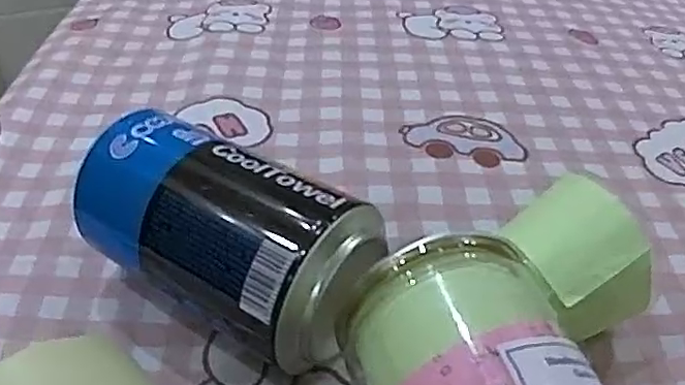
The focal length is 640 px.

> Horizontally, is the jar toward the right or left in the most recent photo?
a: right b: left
a: right
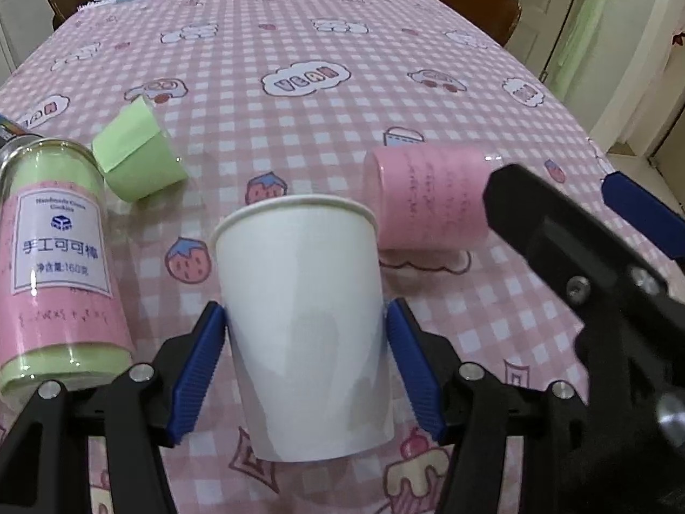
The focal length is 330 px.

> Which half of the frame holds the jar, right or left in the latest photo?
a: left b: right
a: left
